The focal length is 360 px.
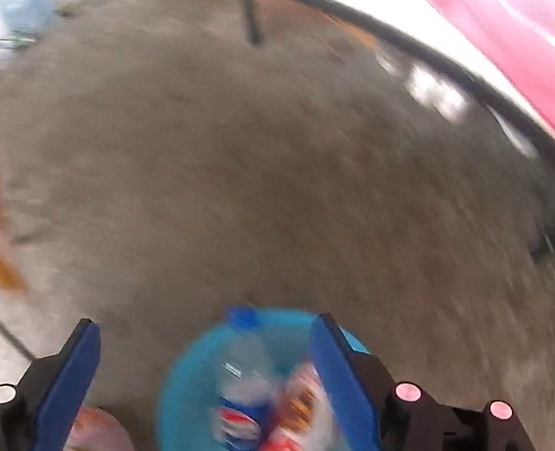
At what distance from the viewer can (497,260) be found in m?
0.68

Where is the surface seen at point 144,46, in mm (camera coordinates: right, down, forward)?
(-449, -656, 1098)

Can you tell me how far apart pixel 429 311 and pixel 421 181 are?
0.31 meters

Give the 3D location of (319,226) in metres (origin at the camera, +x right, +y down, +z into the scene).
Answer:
(0.085, 0.001, 0.711)

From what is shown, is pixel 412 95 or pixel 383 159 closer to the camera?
pixel 383 159

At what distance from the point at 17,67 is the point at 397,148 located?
1.50 m

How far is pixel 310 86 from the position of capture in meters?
0.94

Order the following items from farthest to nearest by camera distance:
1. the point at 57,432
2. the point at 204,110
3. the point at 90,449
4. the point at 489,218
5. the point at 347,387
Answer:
the point at 204,110 → the point at 489,218 → the point at 90,449 → the point at 347,387 → the point at 57,432

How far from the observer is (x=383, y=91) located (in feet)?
3.10

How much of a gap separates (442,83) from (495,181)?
293 millimetres

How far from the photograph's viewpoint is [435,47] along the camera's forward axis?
61.1 centimetres

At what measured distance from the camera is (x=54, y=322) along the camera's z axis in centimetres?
58.3

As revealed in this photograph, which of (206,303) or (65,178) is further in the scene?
(65,178)

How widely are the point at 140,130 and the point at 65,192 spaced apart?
0.26 m

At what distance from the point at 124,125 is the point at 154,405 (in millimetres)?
712

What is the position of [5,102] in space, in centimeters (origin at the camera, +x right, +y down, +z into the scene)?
(-98.8, -48.4, 98.0)

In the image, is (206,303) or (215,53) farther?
(215,53)

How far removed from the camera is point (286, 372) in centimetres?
41.0

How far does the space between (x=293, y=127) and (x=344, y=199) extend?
23.7 centimetres

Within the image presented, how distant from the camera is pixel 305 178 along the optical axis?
77.3 cm

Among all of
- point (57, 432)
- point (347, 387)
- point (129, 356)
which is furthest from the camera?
point (129, 356)

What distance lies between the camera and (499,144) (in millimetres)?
855

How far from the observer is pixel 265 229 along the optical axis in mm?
704
